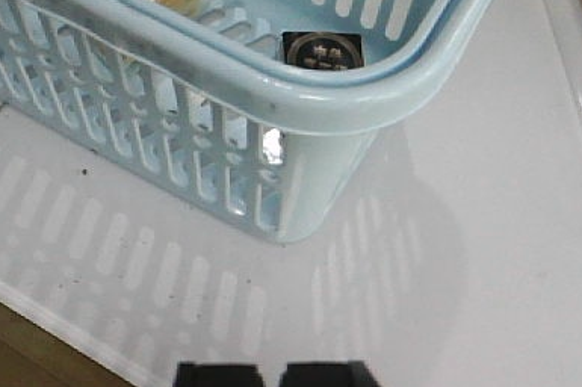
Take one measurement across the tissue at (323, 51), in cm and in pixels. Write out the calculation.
True size ≈ 5.3 cm
Endpoints: (281, 51), (362, 51)
Apparent size = 362 - 281 = 81 px
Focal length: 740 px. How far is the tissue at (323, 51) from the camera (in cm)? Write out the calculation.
Depth = focal length × true size / apparent size = 740 × 5.3 / 81 = 48.4 cm
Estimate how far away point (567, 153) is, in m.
0.500
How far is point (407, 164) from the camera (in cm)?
48.8
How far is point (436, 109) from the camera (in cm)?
51.2
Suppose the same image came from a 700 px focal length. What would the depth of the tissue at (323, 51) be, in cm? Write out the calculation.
Depth = focal length × true size / apparent size = 700 × 5.3 / 81 = 45.8 cm
